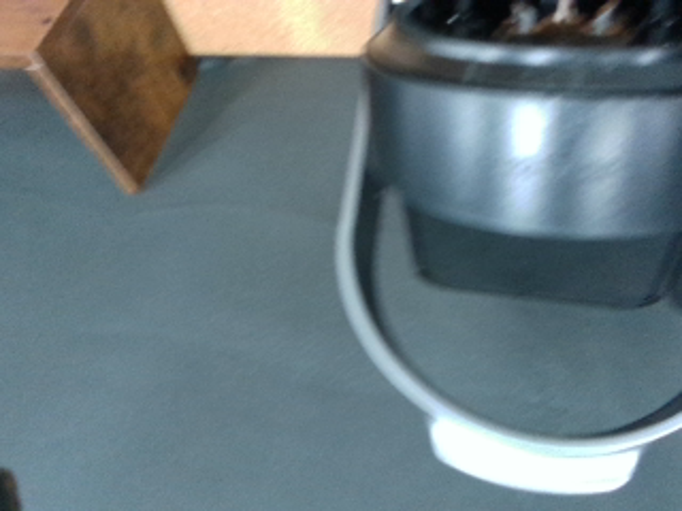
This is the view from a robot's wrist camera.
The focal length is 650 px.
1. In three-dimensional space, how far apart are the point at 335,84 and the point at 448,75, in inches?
18.9 inches
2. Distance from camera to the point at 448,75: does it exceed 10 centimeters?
Yes
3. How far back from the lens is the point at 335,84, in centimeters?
61.2 centimeters
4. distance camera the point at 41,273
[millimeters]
546 millimeters
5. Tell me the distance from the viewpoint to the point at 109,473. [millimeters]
425 millimeters
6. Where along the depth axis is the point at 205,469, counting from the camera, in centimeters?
41.7 centimeters
